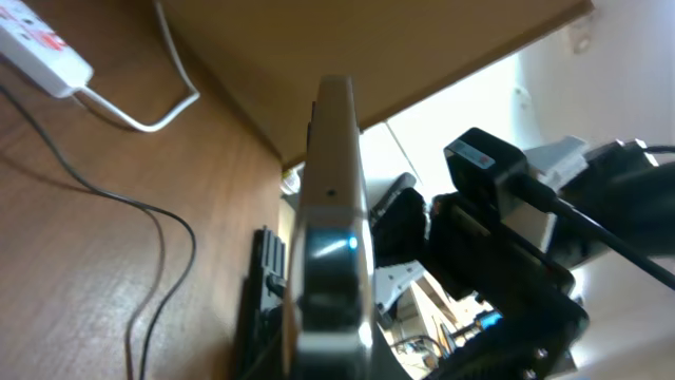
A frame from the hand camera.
What's the depth to the spot at pixel (127, 165)?
(A) 339.5 centimeters
(B) 83.9 centimeters
(C) 168.7 centimeters
(D) 41.7 centimeters
D
What's the depth of the spot at pixel (110, 98) in this frame?
(A) 77.7 centimeters
(B) 44.6 centimeters
(C) 25.6 centimeters
B
in the picture how much farther away the spot at pixel (634, 103) is than the spot at pixel (254, 267)
(A) 18.0 centimeters
(B) 37.5 centimeters
(C) 78.0 centimeters
(D) 162.4 centimeters
D
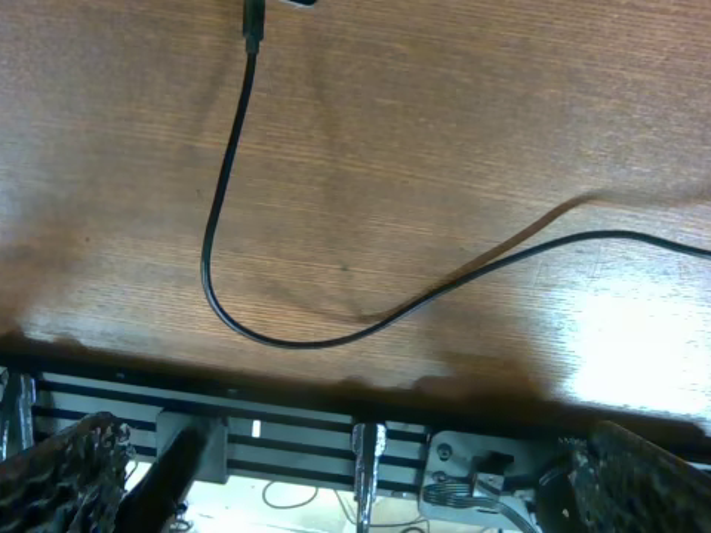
What's the depth to the spot at pixel (399, 182)?
(A) 28.2 centimeters
(B) 13.1 centimeters
A
What's the depth of the spot at pixel (261, 441) in this frame?
(A) 60.5 centimeters
(B) 31.9 centimeters
B
in the picture how much farther away the spot at pixel (514, 470) is than the spot at pixel (655, 58)
(A) 1.9 centimeters
(B) 4.1 centimeters
B
